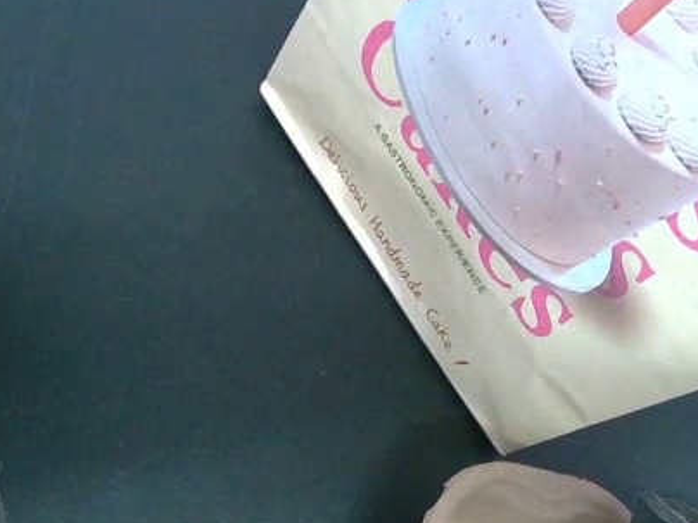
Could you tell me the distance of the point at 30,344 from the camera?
0.809 ft

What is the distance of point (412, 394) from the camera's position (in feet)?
0.98

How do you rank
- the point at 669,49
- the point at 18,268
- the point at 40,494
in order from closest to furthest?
the point at 669,49, the point at 40,494, the point at 18,268

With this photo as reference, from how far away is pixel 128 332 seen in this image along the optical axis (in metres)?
0.26

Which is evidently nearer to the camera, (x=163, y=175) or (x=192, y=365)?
(x=192, y=365)

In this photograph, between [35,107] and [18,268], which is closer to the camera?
[18,268]

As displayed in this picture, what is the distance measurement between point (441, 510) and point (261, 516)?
0.07m

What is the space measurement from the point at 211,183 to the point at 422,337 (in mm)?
118

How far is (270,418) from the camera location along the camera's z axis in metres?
0.27

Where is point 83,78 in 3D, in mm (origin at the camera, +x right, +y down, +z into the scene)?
(-119, -82, 303)

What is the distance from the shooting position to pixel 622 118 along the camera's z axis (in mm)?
202

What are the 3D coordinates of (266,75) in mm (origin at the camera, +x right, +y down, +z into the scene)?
(-41, -93, 343)

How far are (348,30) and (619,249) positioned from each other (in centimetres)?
13.3

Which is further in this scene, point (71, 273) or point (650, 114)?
point (71, 273)

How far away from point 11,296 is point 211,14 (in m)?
0.18

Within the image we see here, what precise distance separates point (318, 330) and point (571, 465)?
0.14 m

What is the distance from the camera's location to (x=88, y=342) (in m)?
0.26

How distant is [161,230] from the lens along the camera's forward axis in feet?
0.94

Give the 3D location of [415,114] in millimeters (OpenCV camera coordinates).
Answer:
(25, -55, 262)

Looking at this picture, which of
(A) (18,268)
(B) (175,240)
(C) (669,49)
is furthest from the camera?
(B) (175,240)

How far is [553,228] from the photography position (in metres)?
0.23

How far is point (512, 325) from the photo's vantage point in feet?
0.87
